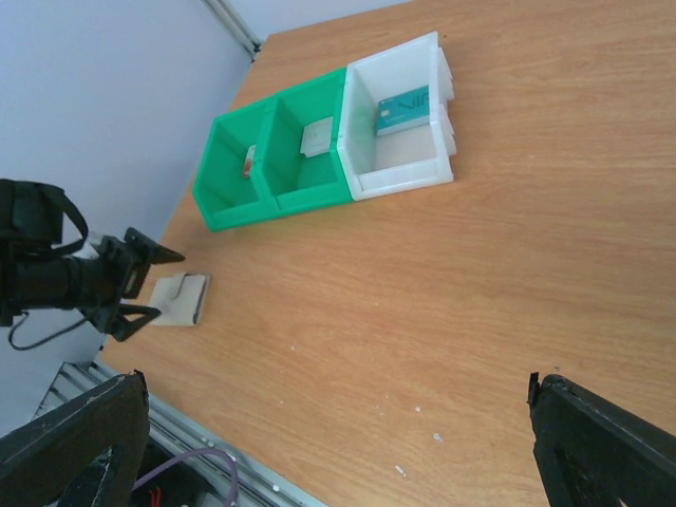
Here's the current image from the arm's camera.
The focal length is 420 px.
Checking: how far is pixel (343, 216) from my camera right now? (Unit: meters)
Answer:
0.536
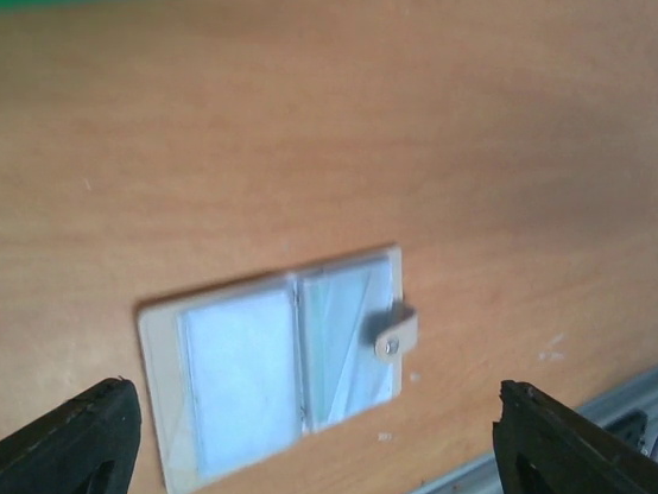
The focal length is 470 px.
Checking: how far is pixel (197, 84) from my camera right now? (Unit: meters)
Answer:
0.204
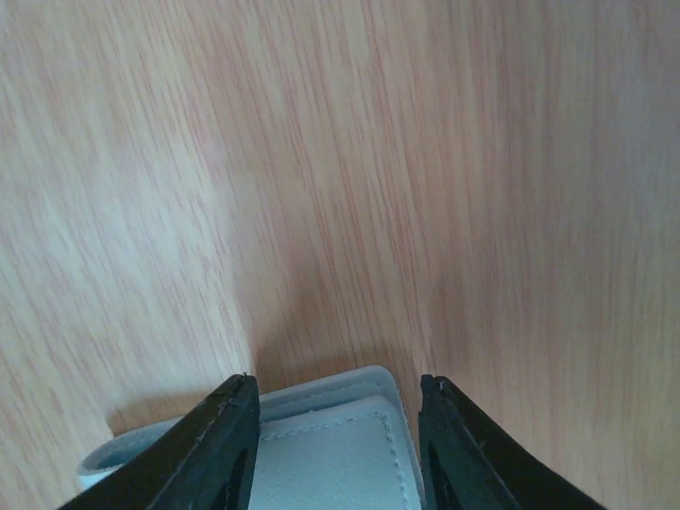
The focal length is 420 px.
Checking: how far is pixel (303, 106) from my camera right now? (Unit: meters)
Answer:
0.089
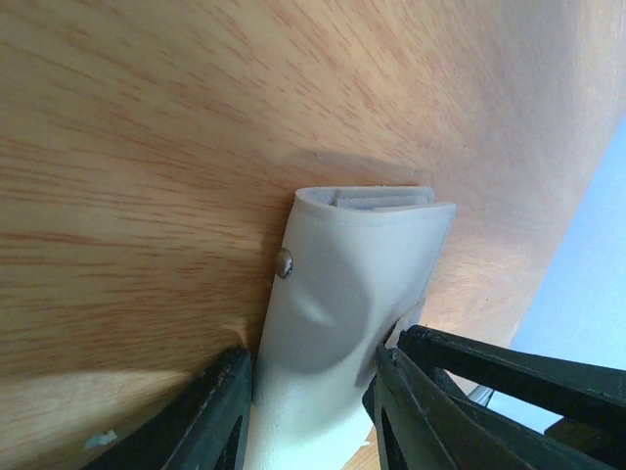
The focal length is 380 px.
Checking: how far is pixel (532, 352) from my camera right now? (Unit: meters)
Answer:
0.685
